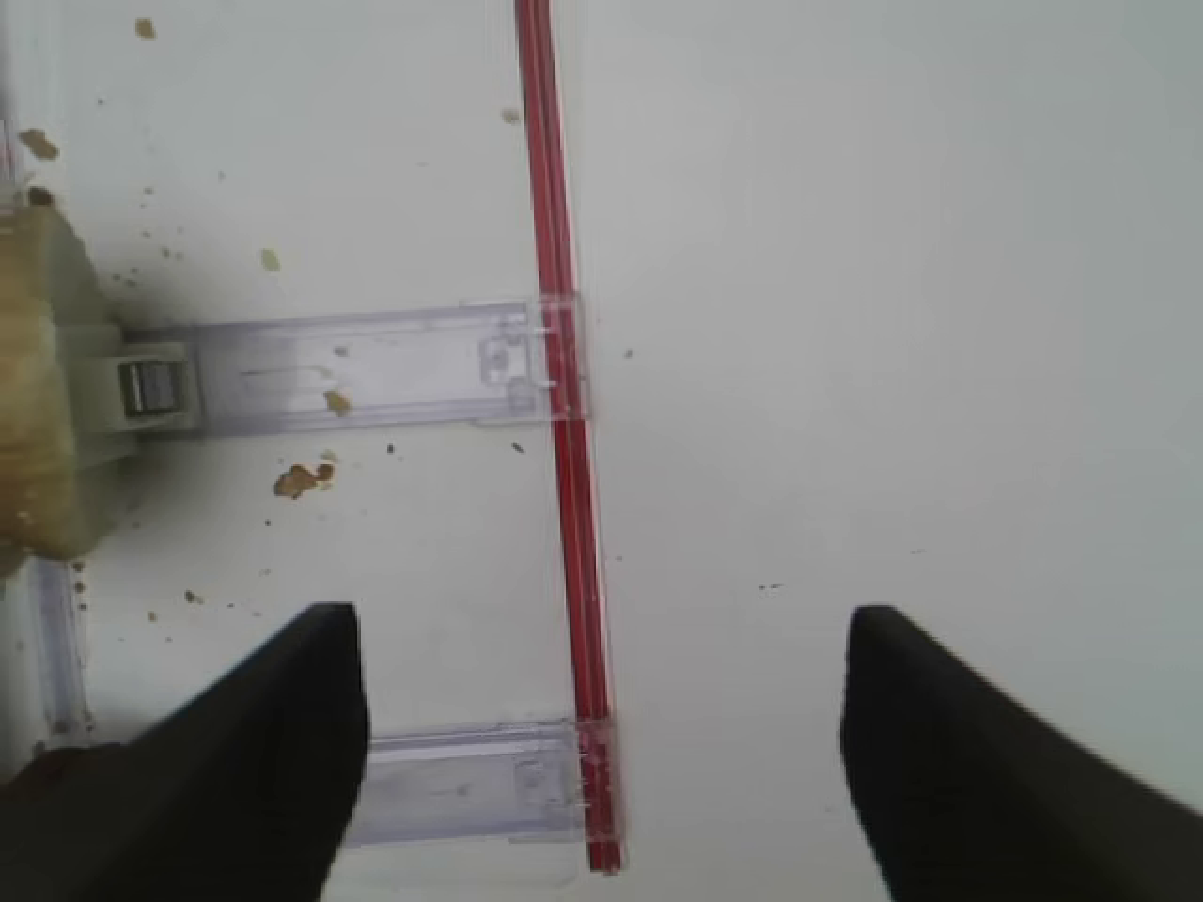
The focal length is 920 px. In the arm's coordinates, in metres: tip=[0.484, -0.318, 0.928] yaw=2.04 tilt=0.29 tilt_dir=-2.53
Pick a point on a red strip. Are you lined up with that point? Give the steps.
Red strip: pixel (561, 376)
Going straight down, the gripper lands at: (624, 482)
Offset right in the image ~ -0.019 m
Offset up in the image ~ 0.032 m
Image right, in the arm's axes = (cos(yaw), sin(yaw)) = (cos(2.04), sin(2.04)) = (-0.452, 0.892)
Image up, in the arm's axes = (-sin(yaw), cos(yaw)) = (-0.892, -0.452)
Move = offset right * image right + offset up * image up = -0.019 * (-0.452, 0.892) + 0.032 * (-0.892, -0.452) = (-0.020, -0.031) m
Goal = tip + move = (0.484, -0.318) + (-0.020, -0.031) = (0.464, -0.349) m
Distance to move = sqrt((-0.020)**2 + (-0.031)**2) = 0.037 m
Lined up (within 0.02 m)? 0.037 >= 0.02, so no
